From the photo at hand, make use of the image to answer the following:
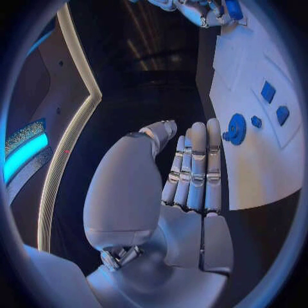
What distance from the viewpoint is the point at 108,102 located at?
1.174m

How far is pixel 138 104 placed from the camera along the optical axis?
1.008m

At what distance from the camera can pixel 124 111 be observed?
1006 millimetres

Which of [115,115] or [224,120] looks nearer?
[224,120]

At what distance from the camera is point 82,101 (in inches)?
39.95

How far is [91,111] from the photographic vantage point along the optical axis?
44.48 inches

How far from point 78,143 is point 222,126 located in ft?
4.931

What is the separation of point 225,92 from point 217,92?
0.201 ft

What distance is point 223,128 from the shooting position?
0.706 ft

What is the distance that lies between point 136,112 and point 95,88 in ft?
3.282

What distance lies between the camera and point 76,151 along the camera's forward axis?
0.914m

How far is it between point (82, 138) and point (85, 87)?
29.21 inches

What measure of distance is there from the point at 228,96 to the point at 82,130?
5.155 ft

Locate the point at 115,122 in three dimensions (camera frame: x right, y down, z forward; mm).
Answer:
(-482, -303, 960)

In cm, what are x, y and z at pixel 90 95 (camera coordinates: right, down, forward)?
(-107.4, -77.2, 109.8)

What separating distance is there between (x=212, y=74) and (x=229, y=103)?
0.157m

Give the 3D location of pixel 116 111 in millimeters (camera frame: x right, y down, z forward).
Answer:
(-510, -440, 1033)

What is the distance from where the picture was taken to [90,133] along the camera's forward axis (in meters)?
0.973

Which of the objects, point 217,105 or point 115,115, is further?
point 115,115

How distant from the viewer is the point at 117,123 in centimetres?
94.3

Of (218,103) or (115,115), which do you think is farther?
(115,115)
